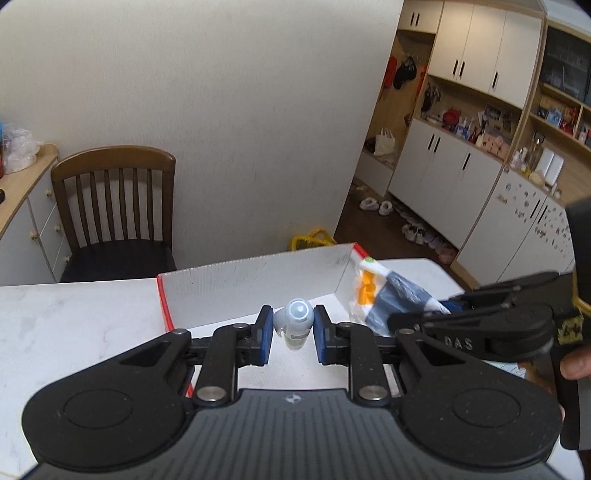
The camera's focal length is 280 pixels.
farther target (the spot at pixel column 422, row 232, the spot at pixel column 483, row 142): the spot at pixel column 422, row 232
real distance the spot at pixel column 109, row 301 to the spot at pixel column 422, row 232: 2.50 m
depth to the spot at pixel column 156, row 301: 0.37 m
camera-nearest of the spot at pixel column 352, row 207 and the spot at pixel column 109, row 301: the spot at pixel column 109, row 301
the spot at pixel column 228, row 234 distance from viewpoint: 1.24 m
